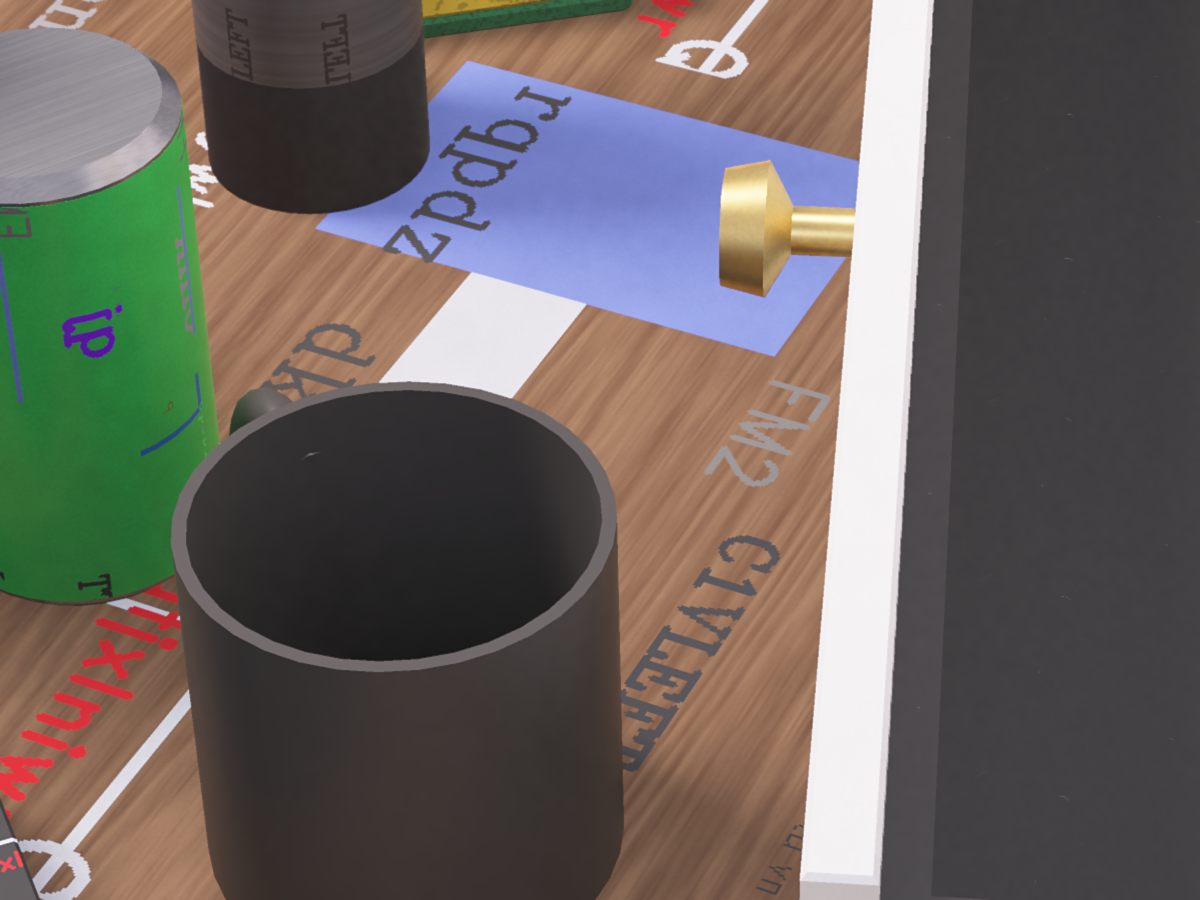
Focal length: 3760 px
The depth of the mug at pixel x=396, y=576 is 32.6 inches.
Between point x=232, y=747 and point x=782, y=172, the more distant from the lens is point x=782, y=172.
Point x=109, y=59 sits 32.7 inches from the camera.
Looking through the camera, point x=494, y=782 is about 29.6 inches away.
From the look of it, point x=385, y=783 is 29.4 inches from the camera.
